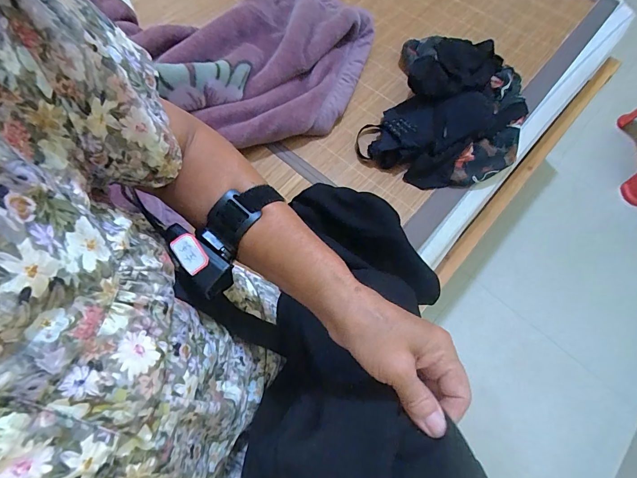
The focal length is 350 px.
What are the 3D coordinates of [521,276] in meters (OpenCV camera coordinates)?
(0.654, 0.119, 1.100)

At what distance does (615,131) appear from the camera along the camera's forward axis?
1310 millimetres

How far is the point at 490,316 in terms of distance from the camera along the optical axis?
103.5 cm

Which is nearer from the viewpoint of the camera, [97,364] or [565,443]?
[97,364]

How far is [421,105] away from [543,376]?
0.805 meters

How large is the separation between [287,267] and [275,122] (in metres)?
0.395

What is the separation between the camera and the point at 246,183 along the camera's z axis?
314 mm

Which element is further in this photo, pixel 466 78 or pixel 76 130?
pixel 466 78

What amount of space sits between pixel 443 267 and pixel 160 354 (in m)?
0.581

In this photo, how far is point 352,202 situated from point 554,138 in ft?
2.067

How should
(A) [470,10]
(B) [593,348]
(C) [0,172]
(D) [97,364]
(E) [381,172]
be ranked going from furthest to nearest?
(B) [593,348] > (A) [470,10] > (E) [381,172] > (D) [97,364] > (C) [0,172]

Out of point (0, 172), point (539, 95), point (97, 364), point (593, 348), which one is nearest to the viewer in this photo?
point (0, 172)

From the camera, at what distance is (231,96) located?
23.85 inches

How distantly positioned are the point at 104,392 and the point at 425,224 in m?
0.509

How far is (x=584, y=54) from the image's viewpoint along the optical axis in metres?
0.777

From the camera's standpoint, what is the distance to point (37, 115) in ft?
0.620

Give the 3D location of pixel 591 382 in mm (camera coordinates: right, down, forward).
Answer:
(747, 392, 924)

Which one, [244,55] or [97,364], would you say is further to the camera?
[244,55]

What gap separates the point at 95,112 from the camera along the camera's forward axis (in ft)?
0.687

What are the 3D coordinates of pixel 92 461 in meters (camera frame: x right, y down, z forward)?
(-0.131, 0.129, 0.205)

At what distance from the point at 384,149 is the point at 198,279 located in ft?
1.462

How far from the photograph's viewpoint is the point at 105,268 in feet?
0.695

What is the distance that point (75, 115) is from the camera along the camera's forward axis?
20.6 centimetres
